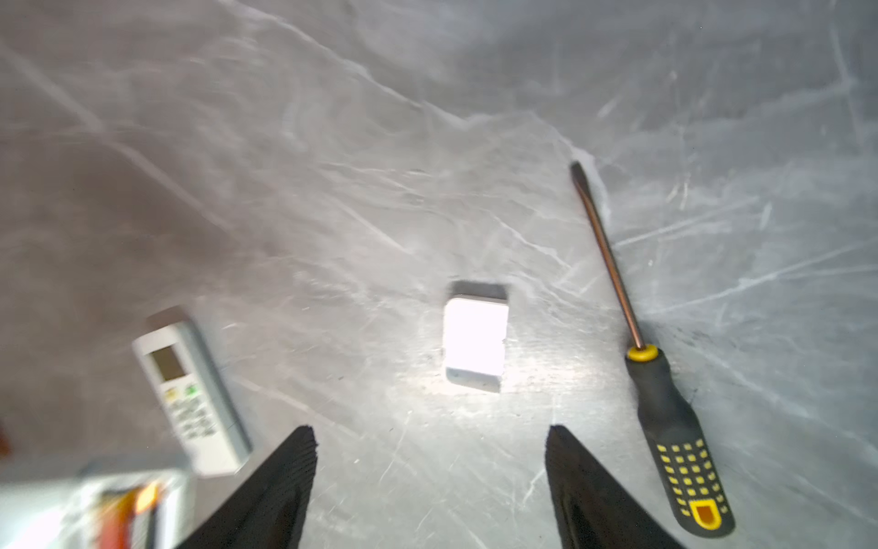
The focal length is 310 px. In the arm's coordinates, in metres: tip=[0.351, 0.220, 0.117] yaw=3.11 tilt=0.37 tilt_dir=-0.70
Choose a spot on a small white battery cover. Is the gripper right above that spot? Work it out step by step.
Small white battery cover: pixel (474, 340)
Where the gripper would land: (474, 314)
Offset right in the image ≈ 0.001 m
Offset up in the image ≈ -0.016 m
Image right, in the arm's axes = (cos(yaw), sin(yaw)) = (cos(3.11), sin(3.11)) = (-1.000, 0.032)
Image up, in the arm's axes = (-sin(yaw), cos(yaw)) = (-0.032, -1.000)
Move = offset right · image right + offset up · image up = 0.001 · (-1.000, 0.032) + (-0.016) · (-0.032, -1.000) = (0.000, 0.016) m
Goal = tip + move = (0.351, 0.220) + (0.000, 0.016) = (0.351, 0.236) m
Length of the move = √(0.000² + 0.016²) = 0.016 m
Lined up (within 0.02 m)? 0.016 < 0.02, so yes
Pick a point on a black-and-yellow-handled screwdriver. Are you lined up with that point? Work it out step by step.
Black-and-yellow-handled screwdriver: pixel (666, 404)
Where the gripper would land: (474, 314)
Offset right in the image ≈ 0.100 m
Offset up in the image ≈ -0.030 m
Image right, in the arm's axes = (cos(yaw), sin(yaw)) = (cos(3.11), sin(3.11)) = (-1.000, 0.032)
Image up, in the arm's axes = (-sin(yaw), cos(yaw)) = (-0.032, -1.000)
Move = offset right · image right + offset up · image up = 0.100 · (-1.000, 0.032) + (-0.030) · (-0.032, -1.000) = (-0.099, 0.033) m
Goal = tip + move = (0.351, 0.220) + (-0.099, 0.033) = (0.252, 0.253) m
Length of the move = √((-0.099)² + 0.033²) = 0.104 m
Lined up (within 0.02 m)? 0.104 ≥ 0.02, so no
